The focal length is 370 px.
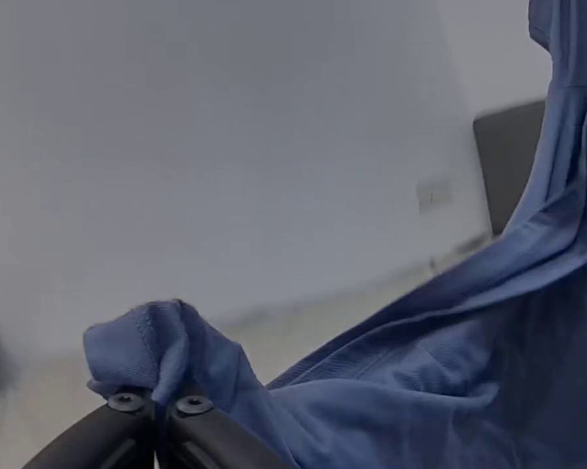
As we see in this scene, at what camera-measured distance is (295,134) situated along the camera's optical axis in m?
1.403

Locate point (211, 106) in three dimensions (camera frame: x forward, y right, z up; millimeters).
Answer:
(1330, -292, 482)

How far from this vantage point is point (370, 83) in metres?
1.437

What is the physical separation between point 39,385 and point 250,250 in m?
0.947

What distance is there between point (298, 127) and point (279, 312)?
705 millimetres

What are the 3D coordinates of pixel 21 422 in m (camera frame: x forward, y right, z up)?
(0.803, -0.745, -0.589)

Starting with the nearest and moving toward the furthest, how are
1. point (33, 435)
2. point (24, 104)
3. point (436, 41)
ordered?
point (33, 435)
point (24, 104)
point (436, 41)

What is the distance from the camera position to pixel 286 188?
1422 millimetres

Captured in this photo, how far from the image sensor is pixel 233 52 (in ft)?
4.326

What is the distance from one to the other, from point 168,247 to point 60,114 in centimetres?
70.1

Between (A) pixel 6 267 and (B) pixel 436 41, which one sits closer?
(A) pixel 6 267

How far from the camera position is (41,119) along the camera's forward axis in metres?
1.196

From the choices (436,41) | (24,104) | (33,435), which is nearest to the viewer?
(33,435)

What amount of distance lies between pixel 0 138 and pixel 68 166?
0.356 m

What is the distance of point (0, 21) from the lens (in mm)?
1086

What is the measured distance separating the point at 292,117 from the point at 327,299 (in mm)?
700

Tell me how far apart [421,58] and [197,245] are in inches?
48.04

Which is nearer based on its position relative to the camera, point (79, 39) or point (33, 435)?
point (33, 435)

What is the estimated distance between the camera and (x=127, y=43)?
123.1 centimetres

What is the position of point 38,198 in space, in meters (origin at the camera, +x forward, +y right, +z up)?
(1.234, -1.002, 0.139)

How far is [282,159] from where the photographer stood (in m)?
1.405

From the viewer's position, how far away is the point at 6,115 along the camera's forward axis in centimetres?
115.8
